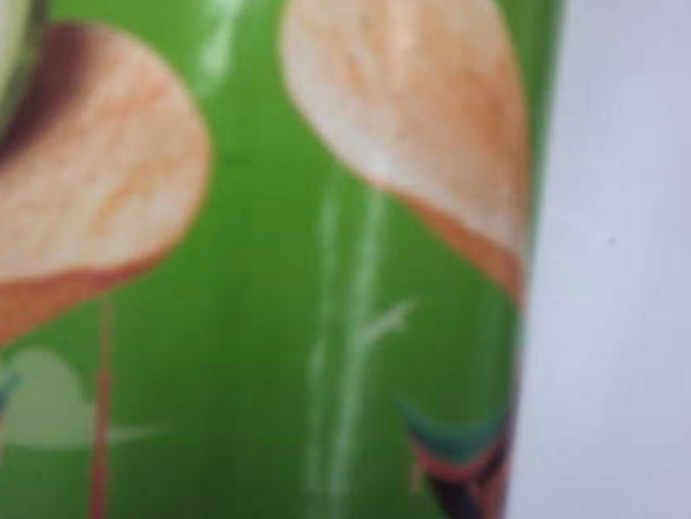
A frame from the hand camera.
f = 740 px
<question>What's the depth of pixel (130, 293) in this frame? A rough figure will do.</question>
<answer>Maybe 6 cm.</answer>
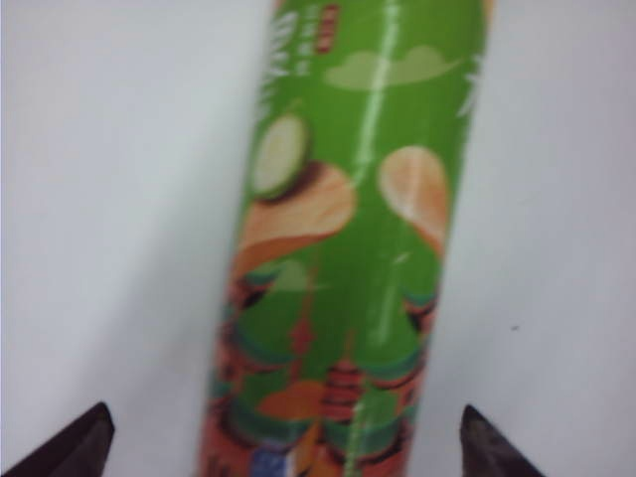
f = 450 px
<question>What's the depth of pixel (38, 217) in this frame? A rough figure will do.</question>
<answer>Maybe 19 cm.</answer>
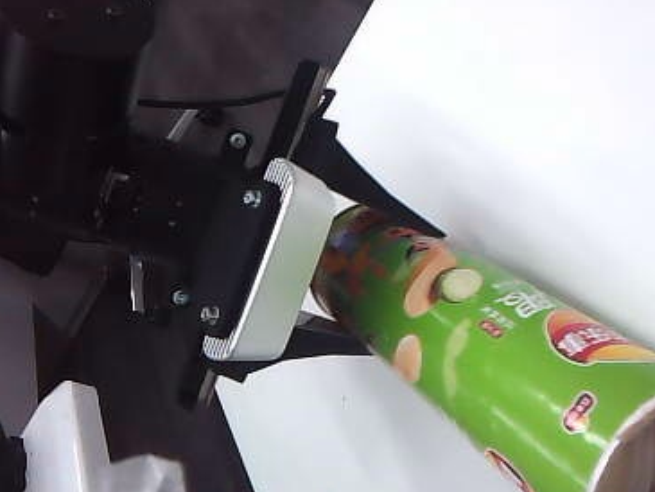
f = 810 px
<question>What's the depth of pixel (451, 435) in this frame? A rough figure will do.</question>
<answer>Maybe 40 cm.</answer>
